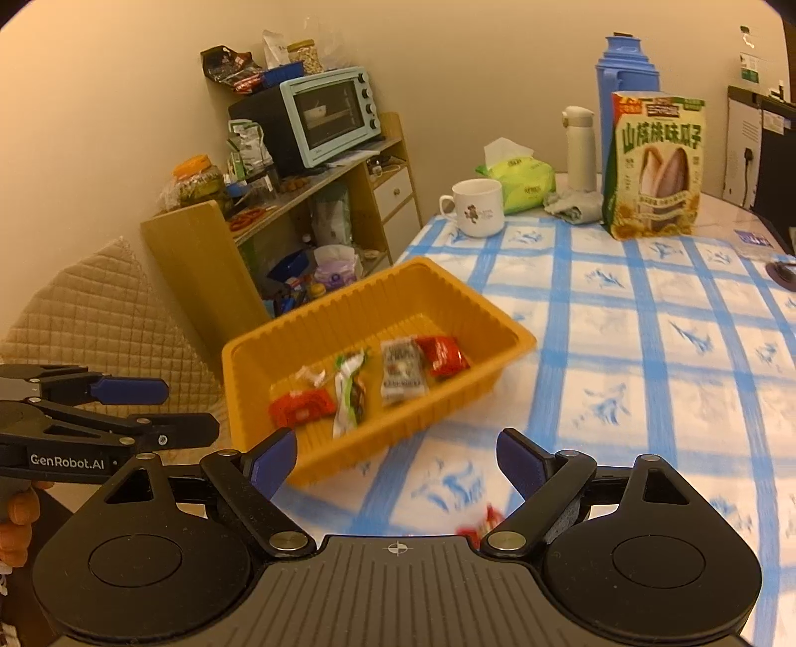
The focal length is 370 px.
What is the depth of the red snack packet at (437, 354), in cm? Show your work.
Actual span ≈ 3.4 cm
Endpoints: (427, 360), (457, 345)
Span in pixels = √((457 - 427)² + (360 - 345)²) = 34 px
Depth = focal length · actual span / span in pixels = 370 · 3.4 / 34 = 37.0 cm
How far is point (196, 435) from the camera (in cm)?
17.5
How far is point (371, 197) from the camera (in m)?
1.191
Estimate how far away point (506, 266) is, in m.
0.523
